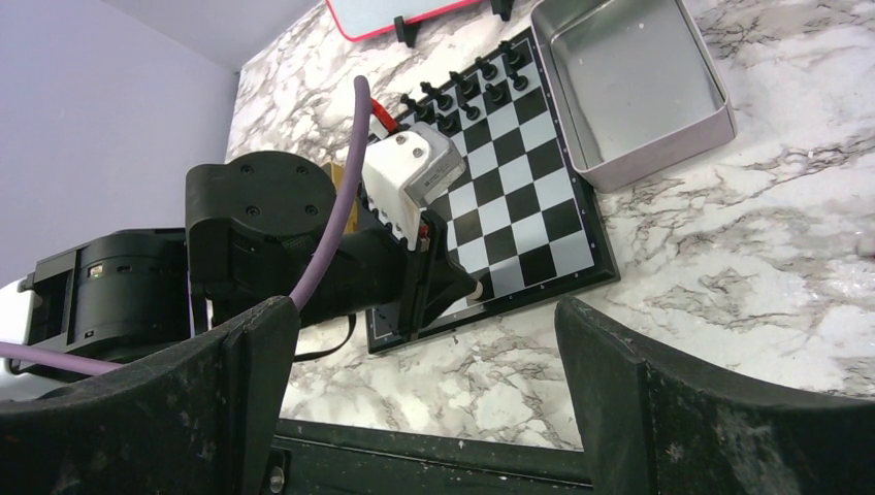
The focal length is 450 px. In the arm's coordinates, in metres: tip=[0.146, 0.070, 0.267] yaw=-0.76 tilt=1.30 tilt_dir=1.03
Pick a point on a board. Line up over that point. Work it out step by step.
Board: at (518, 208)
Where the gripper would land: (643, 363)
Error right in the picture ≈ -0.084 m
Error up in the picture ≈ 0.146 m
Picture right, in the arm's axes = (cos(yaw), sin(yaw)) = (cos(-0.76), sin(-0.76)) = (0.725, -0.689)
Picture up, in the arm's axes = (-sin(yaw), cos(yaw)) = (0.689, 0.725)
Move = error right × picture right + error up × picture up = -0.084 × (0.725, -0.689) + 0.146 × (0.689, 0.725) = (0.040, 0.164) m
Goal = tip + move = (0.146, 0.070) + (0.040, 0.164) = (0.186, 0.234) m
Length of the move = √(0.040² + 0.164²) = 0.169 m
Lined up before moving (within 0.02 m)? 0.169 ≥ 0.02, so no
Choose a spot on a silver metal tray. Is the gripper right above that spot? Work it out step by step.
Silver metal tray: at (636, 85)
Where the gripper would land: (643, 363)
Error right in the picture ≈ 0.032 m
Error up in the picture ≈ 0.236 m
Picture right, in the arm's axes = (cos(yaw), sin(yaw)) = (cos(-0.76), sin(-0.76)) = (0.725, -0.689)
Picture up, in the arm's axes = (-sin(yaw), cos(yaw)) = (0.689, 0.725)
Move = error right × picture right + error up × picture up = 0.032 × (0.725, -0.689) + 0.236 × (0.689, 0.725) = (0.186, 0.149) m
Goal = tip + move = (0.146, 0.070) + (0.186, 0.149) = (0.332, 0.219) m
Length of the move = √(0.186² + 0.149²) = 0.238 m
Lined up (within 0.02 m)? 0.238 ≥ 0.02, so no
